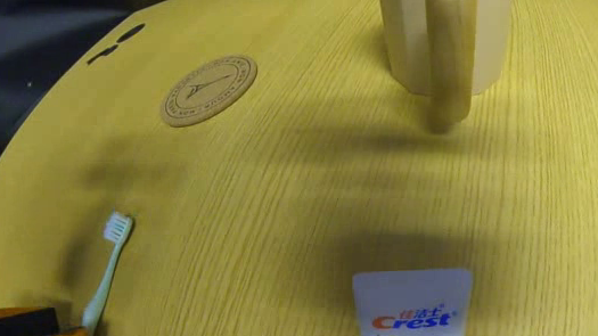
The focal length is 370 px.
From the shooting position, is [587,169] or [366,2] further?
[366,2]

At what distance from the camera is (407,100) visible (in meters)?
0.225

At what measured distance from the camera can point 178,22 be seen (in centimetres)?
48.6

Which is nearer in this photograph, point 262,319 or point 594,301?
point 594,301

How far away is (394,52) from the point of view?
22.3 centimetres

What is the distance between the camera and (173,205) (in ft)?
0.769

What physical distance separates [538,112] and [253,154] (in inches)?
7.12

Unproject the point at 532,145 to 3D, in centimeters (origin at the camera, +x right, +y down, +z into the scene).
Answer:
(12.7, -2.0, 17.4)

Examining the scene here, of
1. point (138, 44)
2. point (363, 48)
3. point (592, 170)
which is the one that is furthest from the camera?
point (138, 44)

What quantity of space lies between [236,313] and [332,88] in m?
0.177

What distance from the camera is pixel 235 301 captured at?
0.574 feet

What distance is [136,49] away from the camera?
0.475m

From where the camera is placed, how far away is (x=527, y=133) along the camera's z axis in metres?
0.180

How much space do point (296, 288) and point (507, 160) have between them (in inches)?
5.29

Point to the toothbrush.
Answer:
(97,305)

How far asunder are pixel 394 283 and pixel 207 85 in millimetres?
254

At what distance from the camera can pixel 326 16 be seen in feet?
1.114

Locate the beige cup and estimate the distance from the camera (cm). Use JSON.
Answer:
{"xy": [443, 15], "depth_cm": 13.5}

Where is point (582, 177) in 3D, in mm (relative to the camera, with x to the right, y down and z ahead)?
(146, -1, 151)
